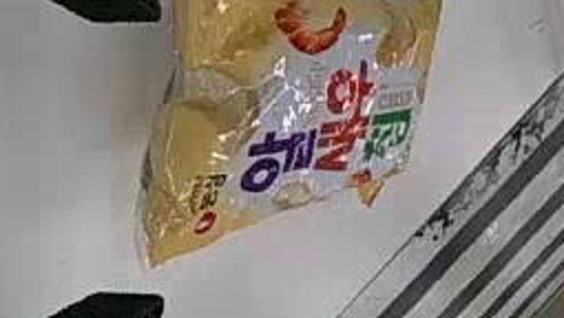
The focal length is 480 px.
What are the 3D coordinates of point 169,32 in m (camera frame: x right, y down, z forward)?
(-0.066, -0.076, 0.296)

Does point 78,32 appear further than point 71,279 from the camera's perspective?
No

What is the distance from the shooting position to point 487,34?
0.471m

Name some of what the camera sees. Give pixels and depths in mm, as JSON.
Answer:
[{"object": "yellow bag", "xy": [295, 100], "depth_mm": 285}]

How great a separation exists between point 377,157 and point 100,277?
230 millimetres

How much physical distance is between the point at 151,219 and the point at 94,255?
104 mm

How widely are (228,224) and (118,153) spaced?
0.086 metres

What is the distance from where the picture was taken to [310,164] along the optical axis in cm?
32.0

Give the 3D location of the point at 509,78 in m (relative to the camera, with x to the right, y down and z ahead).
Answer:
(0.271, -0.096, 0.541)

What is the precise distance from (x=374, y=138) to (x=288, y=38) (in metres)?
0.115

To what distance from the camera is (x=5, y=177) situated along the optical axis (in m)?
0.297

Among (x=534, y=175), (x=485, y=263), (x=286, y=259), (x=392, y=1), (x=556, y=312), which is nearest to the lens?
(x=392, y=1)

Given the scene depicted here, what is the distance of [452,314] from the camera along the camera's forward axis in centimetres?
357.4

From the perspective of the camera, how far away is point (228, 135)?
26.5 centimetres

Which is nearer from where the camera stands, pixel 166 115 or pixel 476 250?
pixel 166 115

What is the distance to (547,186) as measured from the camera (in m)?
3.110

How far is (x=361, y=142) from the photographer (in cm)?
34.3

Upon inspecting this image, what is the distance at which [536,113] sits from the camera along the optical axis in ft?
7.760
